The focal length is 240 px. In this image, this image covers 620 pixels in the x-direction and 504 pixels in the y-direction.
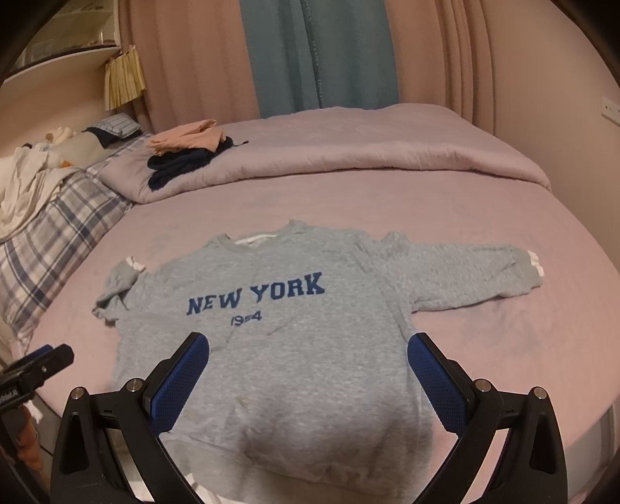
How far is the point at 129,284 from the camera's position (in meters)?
0.40

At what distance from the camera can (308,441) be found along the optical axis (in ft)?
0.59

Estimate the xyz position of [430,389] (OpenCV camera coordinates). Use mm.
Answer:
(50, 51, 81)

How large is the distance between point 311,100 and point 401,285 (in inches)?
50.22

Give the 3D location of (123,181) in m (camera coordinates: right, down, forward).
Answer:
(-0.747, -0.340, 0.698)

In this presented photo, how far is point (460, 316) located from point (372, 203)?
31.0 cm

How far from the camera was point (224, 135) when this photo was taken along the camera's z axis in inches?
29.61

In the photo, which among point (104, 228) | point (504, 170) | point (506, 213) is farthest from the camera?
point (104, 228)

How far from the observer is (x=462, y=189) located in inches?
19.41

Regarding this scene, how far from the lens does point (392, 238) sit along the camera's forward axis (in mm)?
355

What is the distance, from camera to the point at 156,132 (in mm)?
1218

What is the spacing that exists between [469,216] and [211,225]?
57.6 cm

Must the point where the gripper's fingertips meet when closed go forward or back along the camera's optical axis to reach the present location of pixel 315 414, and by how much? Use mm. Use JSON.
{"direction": "forward", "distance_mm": 72}

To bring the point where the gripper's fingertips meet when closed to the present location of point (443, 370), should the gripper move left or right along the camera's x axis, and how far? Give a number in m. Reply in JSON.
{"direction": "right", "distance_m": 0.049}

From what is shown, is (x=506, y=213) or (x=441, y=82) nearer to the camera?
(x=506, y=213)

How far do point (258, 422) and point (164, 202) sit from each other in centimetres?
78.8

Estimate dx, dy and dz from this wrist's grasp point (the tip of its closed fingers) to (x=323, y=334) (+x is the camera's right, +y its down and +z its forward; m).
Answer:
(0.015, 0.044, 0.146)

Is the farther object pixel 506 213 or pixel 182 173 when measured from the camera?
pixel 182 173

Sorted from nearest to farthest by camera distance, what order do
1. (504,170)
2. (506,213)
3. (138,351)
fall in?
1. (138,351)
2. (506,213)
3. (504,170)

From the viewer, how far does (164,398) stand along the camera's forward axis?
63 mm

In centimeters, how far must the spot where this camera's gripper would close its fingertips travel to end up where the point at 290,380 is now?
13.6

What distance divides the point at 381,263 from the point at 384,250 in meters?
0.03

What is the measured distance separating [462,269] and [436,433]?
242 millimetres

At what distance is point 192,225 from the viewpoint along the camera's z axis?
549mm

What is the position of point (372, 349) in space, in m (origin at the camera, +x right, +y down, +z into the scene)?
(0.070, 0.092, 0.247)

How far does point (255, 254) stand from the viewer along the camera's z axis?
1.322 feet

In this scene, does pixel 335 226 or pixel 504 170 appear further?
pixel 504 170
